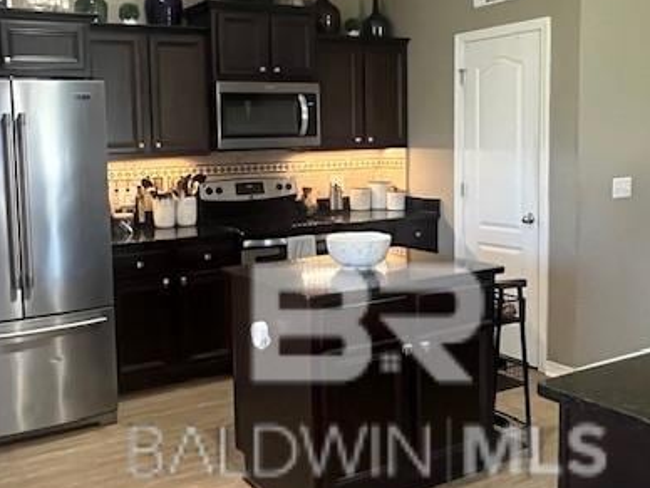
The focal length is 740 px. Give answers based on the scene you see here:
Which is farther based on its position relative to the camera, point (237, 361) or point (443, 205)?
point (443, 205)

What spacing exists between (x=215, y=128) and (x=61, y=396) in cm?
196

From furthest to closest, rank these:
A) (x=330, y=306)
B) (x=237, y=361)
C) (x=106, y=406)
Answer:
(x=106, y=406) → (x=237, y=361) → (x=330, y=306)

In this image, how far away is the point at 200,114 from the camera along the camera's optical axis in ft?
15.6

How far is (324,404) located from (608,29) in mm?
3017

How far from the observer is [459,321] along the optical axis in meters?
3.19

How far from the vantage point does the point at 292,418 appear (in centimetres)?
296

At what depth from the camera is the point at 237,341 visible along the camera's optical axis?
322 centimetres

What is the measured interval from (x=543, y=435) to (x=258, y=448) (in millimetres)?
1515

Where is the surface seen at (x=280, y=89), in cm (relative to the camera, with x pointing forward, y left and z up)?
(495, 30, 104)

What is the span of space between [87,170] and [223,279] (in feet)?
3.88

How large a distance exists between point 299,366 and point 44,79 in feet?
6.54

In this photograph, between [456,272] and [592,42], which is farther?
[592,42]

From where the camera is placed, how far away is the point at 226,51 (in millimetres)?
4711

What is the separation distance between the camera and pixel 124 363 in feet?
13.9

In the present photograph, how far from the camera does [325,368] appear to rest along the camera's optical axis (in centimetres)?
284

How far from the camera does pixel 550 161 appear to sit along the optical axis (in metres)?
4.63

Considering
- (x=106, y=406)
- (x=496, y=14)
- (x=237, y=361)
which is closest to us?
(x=237, y=361)

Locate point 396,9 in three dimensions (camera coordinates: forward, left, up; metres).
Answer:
(5.68, -0.54, 1.80)

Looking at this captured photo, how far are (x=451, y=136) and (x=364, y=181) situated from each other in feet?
2.64

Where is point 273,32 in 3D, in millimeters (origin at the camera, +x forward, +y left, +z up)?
(4903, 344, 1418)

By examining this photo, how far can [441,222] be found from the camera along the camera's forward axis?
18.1 ft
